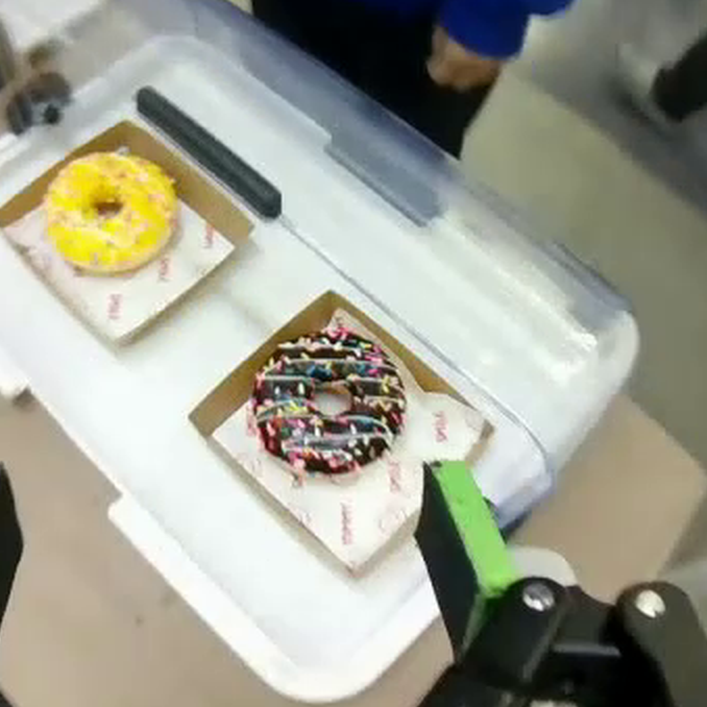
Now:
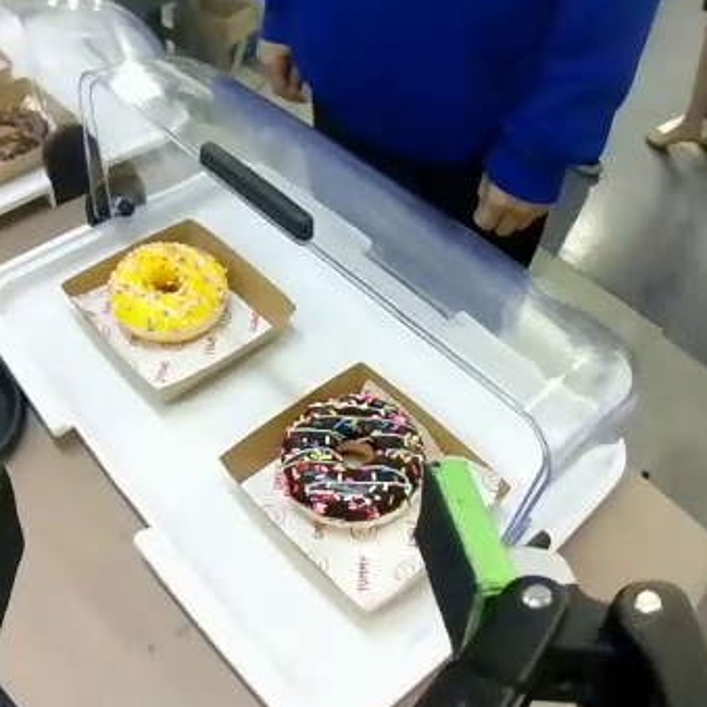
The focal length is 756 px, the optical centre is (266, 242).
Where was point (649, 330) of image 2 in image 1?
[602, 145]
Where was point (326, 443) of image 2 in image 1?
[300, 392]
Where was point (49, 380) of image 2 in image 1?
out of view
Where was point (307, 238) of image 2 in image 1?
[274, 215]
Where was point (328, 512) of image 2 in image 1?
[307, 467]
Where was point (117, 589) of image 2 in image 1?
[99, 562]
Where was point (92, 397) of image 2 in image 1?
[42, 347]
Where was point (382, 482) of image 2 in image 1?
[362, 435]
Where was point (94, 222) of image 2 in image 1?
[19, 131]
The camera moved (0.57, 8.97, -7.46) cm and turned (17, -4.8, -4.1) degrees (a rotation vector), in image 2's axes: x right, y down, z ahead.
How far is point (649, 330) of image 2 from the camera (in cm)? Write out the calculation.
In image 1: (602, 145)
Lens distortion: too large to triangulate
Estimated depth ~ 153.6 cm
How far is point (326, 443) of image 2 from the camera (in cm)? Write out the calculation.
In image 1: (300, 392)
Lens distortion: small
With the camera's turn undone = (300, 392) rotated by (-17, 4.8, 4.1) degrees = (351, 655)
Shift in y = 655 - 443 = 212 px
Pixels from centre = 655 - 242 = 413 px
Depth = (focal length * move down - pixels from centre * move ahead) / shift = (756 * 8.97 - 413 * (-7.46)) / 212 = (6781.32 - (-3080.98)) / 212 = 9862.3 / 212 = 46.5 cm
